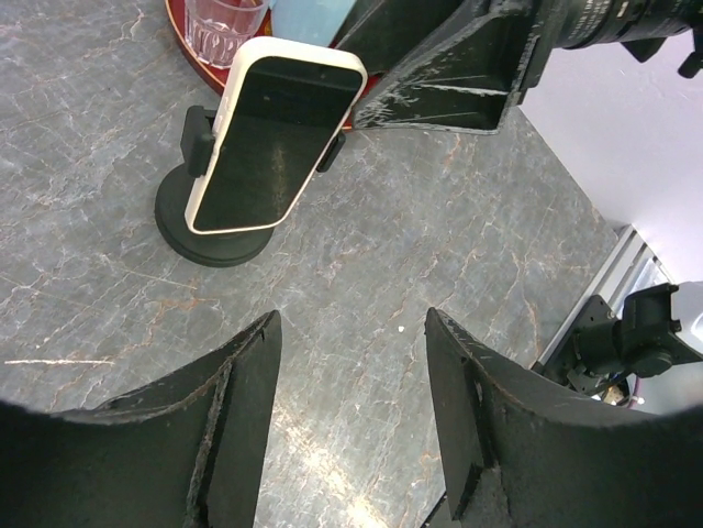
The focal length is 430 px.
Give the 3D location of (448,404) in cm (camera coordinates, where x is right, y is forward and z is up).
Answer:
(2.4, 11.1, -3.6)

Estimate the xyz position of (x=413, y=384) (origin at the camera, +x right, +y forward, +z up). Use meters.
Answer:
(0.059, 0.454, -0.126)

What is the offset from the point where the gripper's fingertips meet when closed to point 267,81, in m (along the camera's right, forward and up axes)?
(-0.042, 0.059, 0.108)

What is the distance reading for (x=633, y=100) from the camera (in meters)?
0.650

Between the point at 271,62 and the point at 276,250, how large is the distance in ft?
0.829

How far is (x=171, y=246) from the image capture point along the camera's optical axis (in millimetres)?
388

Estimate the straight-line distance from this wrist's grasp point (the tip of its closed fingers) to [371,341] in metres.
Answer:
0.307

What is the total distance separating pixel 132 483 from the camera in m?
0.056

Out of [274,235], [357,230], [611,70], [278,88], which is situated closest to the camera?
[278,88]

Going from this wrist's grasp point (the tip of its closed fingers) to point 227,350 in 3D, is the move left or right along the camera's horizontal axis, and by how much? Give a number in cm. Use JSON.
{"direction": "left", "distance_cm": 3.0}

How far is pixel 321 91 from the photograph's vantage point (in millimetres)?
225

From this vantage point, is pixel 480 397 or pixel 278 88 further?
pixel 278 88

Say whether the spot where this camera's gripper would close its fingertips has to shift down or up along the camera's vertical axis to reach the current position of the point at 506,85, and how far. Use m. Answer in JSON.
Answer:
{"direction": "up", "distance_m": 0.109}

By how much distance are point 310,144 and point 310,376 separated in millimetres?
233

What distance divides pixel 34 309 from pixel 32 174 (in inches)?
4.67

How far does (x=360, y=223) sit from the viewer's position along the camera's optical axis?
0.496 m

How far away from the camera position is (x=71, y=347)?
332 millimetres

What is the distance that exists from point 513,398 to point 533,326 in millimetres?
532

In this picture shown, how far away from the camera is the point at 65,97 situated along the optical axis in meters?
0.395

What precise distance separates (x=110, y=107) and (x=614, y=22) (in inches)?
16.49

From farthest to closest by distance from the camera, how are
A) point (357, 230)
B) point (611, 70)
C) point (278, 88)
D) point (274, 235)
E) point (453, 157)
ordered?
point (611, 70) → point (453, 157) → point (357, 230) → point (274, 235) → point (278, 88)

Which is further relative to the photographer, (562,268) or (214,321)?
(562,268)

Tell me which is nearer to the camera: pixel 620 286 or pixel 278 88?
pixel 278 88

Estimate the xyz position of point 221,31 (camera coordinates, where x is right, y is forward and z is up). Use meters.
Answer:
(-0.139, 0.435, 0.239)

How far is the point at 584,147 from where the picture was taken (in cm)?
73.1

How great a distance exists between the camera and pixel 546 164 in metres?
0.706

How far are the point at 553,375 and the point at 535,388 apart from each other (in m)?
0.514
